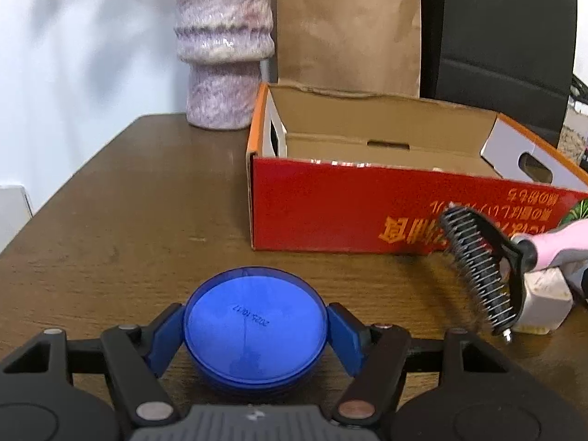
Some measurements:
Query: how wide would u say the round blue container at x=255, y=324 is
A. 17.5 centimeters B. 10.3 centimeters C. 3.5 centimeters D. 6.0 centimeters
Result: D.
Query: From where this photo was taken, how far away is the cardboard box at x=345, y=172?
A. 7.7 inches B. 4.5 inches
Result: A.
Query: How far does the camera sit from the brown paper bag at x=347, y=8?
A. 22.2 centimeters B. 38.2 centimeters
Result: B.
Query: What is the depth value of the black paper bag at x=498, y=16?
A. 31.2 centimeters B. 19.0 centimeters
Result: A.
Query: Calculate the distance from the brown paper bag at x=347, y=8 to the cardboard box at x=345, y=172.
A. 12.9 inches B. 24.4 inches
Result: A.
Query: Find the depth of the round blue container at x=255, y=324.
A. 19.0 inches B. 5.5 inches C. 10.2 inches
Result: B.
